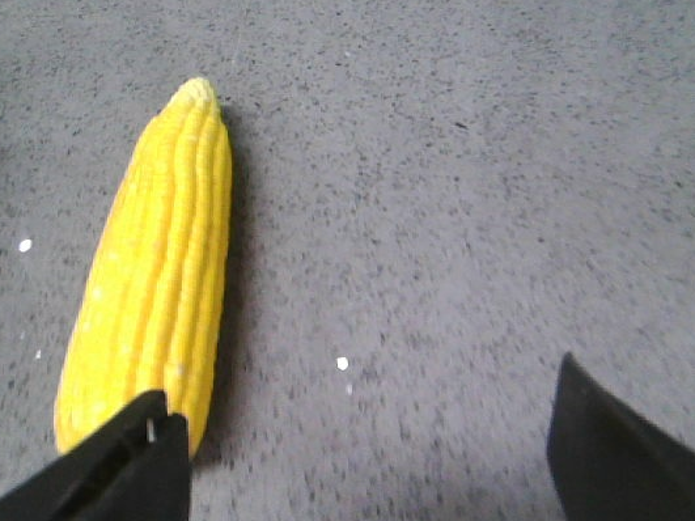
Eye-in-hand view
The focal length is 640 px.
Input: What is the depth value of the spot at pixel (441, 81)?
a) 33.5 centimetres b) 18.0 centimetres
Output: a) 33.5 centimetres
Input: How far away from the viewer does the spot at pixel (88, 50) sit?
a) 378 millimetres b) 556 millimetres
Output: a) 378 millimetres
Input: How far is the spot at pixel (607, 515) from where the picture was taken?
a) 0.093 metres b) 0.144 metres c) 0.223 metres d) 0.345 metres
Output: a) 0.093 metres
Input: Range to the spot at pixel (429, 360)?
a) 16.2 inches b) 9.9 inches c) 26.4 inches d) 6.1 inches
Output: b) 9.9 inches
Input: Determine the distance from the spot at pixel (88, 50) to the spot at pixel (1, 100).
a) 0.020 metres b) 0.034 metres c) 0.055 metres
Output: c) 0.055 metres
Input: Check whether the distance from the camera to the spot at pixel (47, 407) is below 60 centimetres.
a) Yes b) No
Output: a) Yes
